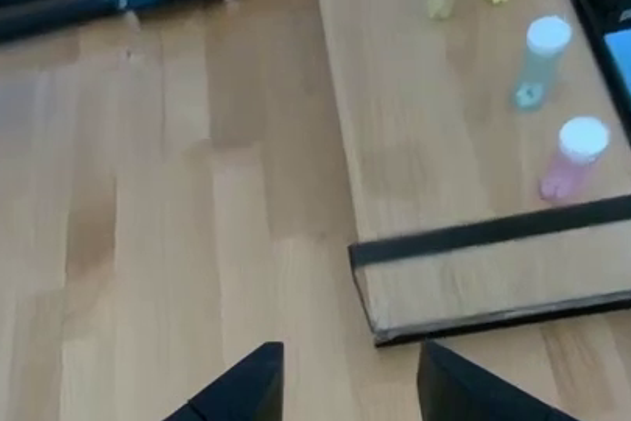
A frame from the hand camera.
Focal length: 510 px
Which way should the camera pan to push the small bottle at <585, 136> out of the frame as quickly as possible: right or left?
Left
Seen from the camera, to align the gripper with the small bottle at <585, 136>, should I move the gripper left or right?
Right
